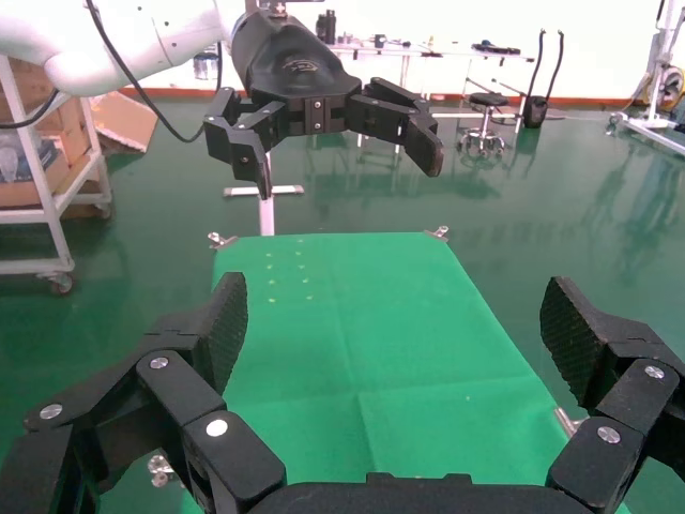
What's the as-the-crow-flies distance from point (668, 239) to point (639, 119)?
A: 661 cm
B: 385 cm
C: 225 cm
=> C
Estimate the distance that separates point (92, 359) and point (584, 268).
A: 115 cm
B: 229 cm
C: 911 cm
D: 457 cm
=> B
Any idea how far point (473, 328) is from point (309, 465)?
A: 14 cm
B: 20 cm
C: 42 cm
D: 29 cm
=> C
Answer this for the image: point (584, 268) closer to the camera than point (473, 328)?
A: Yes
B: No
=> B
What's the camera's distance to point (639, 119)?
A: 215 cm
B: 427 cm
=> B
I need to know which is nearer the camera, point (351, 347) or point (668, 239).
A: point (351, 347)
B: point (668, 239)
=> A
